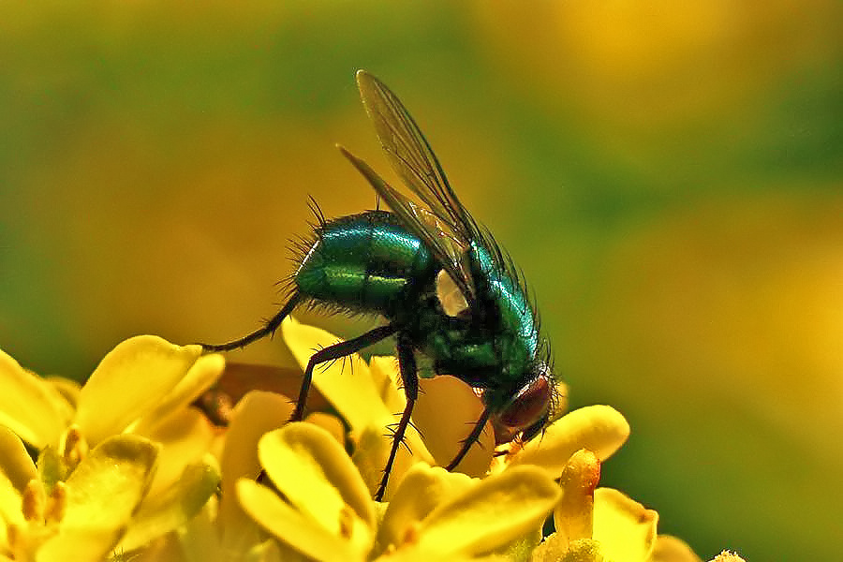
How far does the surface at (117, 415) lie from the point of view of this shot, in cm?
4.4 centimetres.
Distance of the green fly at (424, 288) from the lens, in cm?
5.3 centimetres.
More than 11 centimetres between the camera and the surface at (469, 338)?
Nope.
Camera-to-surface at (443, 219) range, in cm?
5.3 centimetres.
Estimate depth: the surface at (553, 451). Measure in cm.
4.7 centimetres.
